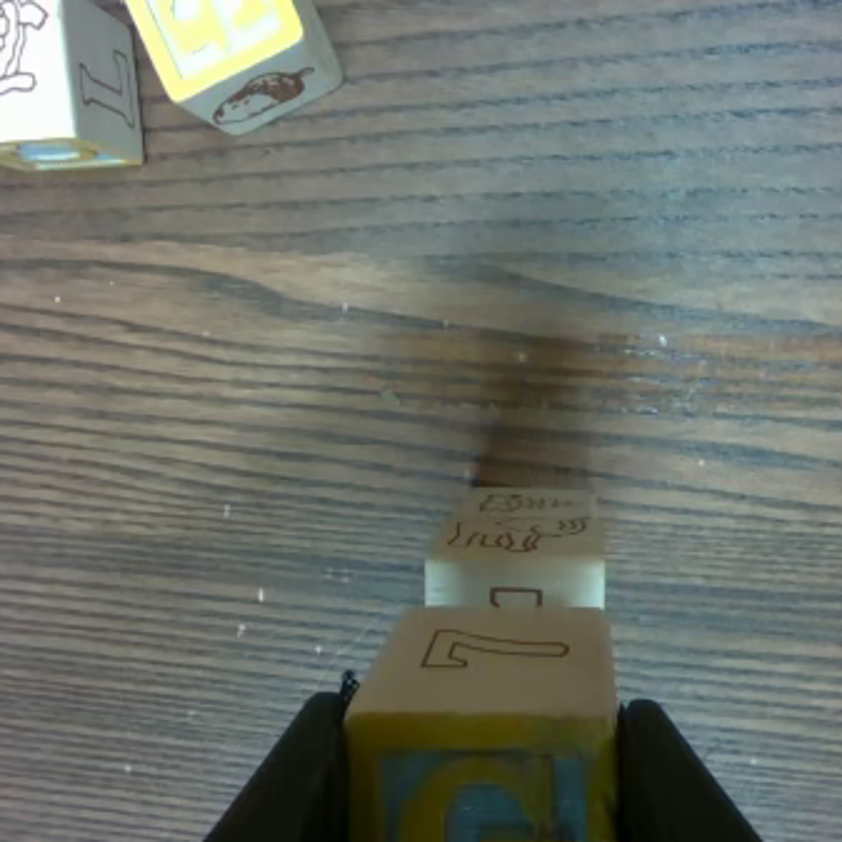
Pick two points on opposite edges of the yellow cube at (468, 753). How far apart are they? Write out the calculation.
True size: about 2.6 cm
Edge pixels: (351, 753), (613, 753)
Apparent size = 613 - 351 = 262 px
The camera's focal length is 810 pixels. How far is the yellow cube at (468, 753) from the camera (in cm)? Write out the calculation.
Distance = focal length * true size / apparent size = 810 * 2.6 / 262 = 8.0 cm
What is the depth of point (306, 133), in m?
0.186
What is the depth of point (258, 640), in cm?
20.5
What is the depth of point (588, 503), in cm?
18.0
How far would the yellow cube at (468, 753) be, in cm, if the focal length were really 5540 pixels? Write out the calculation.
Distance = focal length * true size / apparent size = 5540 * 2.6 / 262 = 55.0 cm
